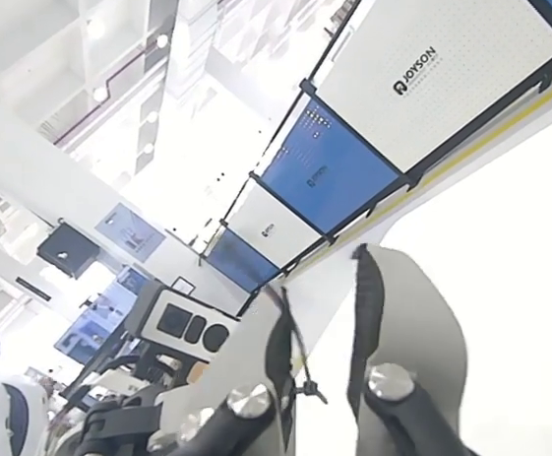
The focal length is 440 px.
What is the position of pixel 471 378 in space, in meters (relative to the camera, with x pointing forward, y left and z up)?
(0.285, -0.141, -0.109)

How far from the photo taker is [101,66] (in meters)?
5.067

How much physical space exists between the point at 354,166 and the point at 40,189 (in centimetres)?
265.6

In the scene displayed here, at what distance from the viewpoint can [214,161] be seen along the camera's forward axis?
551.0cm

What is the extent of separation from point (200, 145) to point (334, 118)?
2.685 m

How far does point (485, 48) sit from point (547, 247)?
2356 millimetres

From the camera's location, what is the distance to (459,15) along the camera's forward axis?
88.23 inches

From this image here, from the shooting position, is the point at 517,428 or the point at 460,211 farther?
the point at 460,211

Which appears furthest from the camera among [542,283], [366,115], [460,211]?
[366,115]

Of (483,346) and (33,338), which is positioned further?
(33,338)

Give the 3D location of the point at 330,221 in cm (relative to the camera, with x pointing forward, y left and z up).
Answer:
(404.0, -53.1, 3.0)

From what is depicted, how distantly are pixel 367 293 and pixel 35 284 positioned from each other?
17.260 ft

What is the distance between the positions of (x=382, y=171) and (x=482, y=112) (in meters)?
0.911

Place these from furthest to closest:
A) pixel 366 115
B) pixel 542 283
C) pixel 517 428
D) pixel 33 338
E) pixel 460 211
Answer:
pixel 33 338 > pixel 366 115 > pixel 460 211 > pixel 542 283 > pixel 517 428

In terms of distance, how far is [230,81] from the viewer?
5.567m

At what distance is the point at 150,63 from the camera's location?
5485 mm

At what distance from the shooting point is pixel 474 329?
0.319 m

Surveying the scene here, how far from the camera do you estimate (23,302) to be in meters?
4.914

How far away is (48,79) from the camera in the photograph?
472.6 centimetres

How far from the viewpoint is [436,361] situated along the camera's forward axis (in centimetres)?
8.8

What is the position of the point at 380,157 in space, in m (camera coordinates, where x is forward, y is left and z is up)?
(3.194, -0.784, 0.491)

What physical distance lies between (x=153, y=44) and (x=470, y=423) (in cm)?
578.3

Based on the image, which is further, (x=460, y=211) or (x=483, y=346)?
(x=460, y=211)
